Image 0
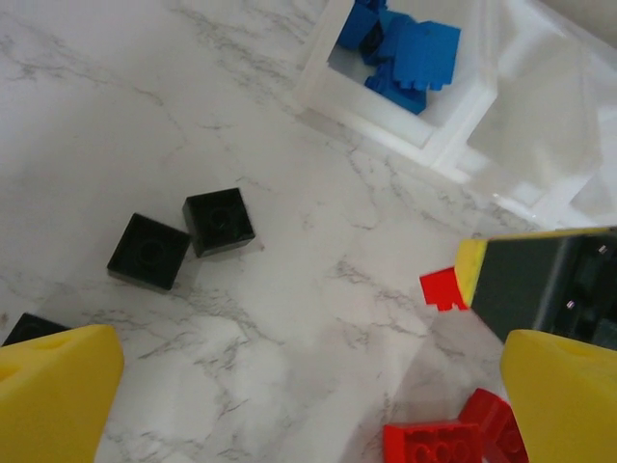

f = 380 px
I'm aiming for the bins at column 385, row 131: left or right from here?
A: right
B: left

A

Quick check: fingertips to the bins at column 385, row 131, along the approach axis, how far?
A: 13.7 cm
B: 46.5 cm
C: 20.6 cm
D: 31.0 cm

C

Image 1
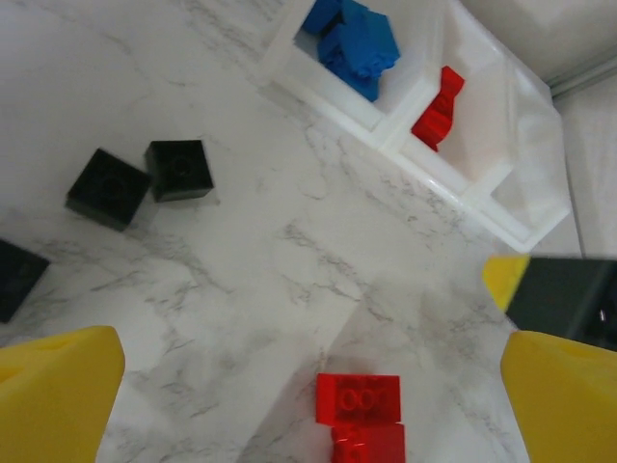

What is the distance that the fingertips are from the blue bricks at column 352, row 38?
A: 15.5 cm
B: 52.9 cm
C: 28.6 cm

C

